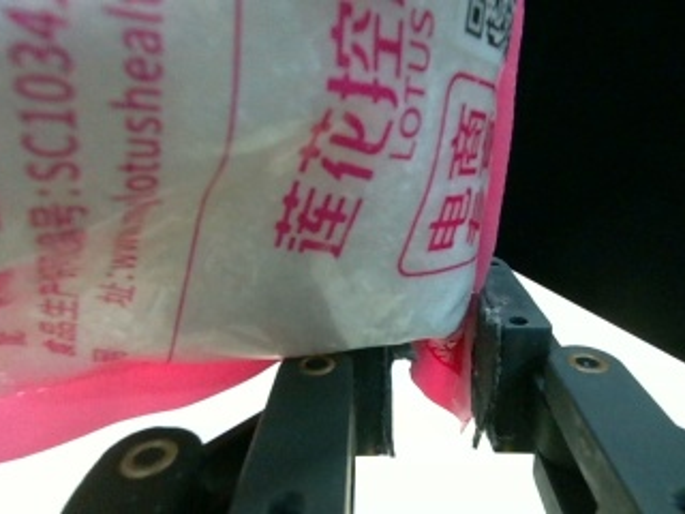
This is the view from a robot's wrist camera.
Question: What's the distance from my viewpoint to the spot at column 168, row 202? Tell me briefly.
Answer: 0.060m, roughly.

Question: Let me know whether the spot at column 459, row 350 is farther from the camera than 0.2m.
Answer: no

Question: What's the range from the camera to the spot at column 424, row 249? Tell me briefly.
Answer: Approximately 0.070m.

Question: hey which is further back, the spot at column 360, row 371 or the spot at column 287, row 50
Tell me briefly.
Answer: That would be the spot at column 360, row 371.

Question: The spot at column 546, row 461 is how far from the camera? Tell me briefly.
Answer: 0.072m or so.

Question: Looking at this photo, what's the depth of the spot at column 514, row 388? Tell me briefly.
Answer: The spot at column 514, row 388 sits about 0.075m away.

Question: Can you estimate how far the spot at column 168, row 202 is from the spot at column 514, row 388? Tell me briefly.
Answer: Around 0.060m.

